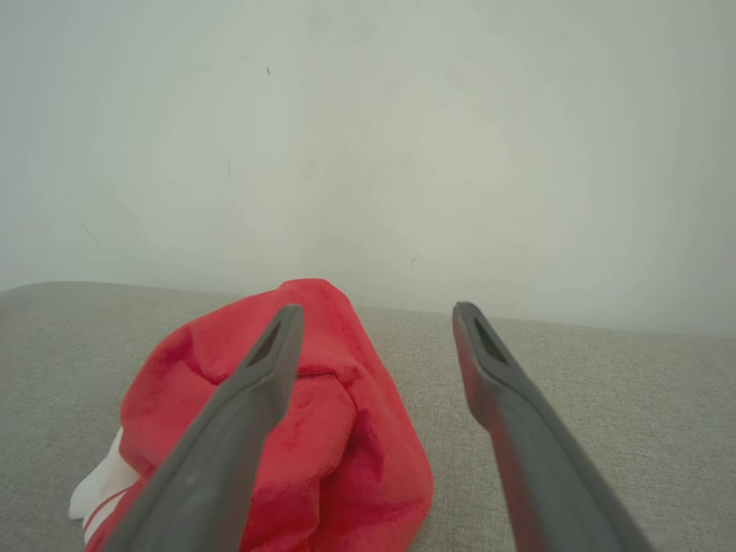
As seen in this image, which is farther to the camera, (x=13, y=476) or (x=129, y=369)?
(x=129, y=369)

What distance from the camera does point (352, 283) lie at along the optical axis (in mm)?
577

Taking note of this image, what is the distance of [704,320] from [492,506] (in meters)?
0.455

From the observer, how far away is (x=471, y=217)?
491 millimetres

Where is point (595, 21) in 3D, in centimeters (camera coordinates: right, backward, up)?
(23.5, -38.6, 26.4)

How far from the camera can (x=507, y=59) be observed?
16.61 inches

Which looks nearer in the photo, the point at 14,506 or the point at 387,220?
the point at 14,506

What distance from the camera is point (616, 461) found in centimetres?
20.2

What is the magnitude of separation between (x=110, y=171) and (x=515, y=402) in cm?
73.8

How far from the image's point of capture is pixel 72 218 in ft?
2.283

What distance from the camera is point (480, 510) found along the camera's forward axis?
0.182m

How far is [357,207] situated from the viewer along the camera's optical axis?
0.532 meters

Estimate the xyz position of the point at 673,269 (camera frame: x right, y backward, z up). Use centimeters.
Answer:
(37.7, -43.7, 0.9)

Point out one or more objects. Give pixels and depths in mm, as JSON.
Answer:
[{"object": "plain white wall", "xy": [390, 152], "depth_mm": 494}]

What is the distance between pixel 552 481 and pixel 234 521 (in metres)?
0.055

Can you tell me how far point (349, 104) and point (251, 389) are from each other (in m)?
0.473

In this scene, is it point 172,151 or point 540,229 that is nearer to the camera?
point 540,229

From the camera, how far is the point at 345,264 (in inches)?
22.39
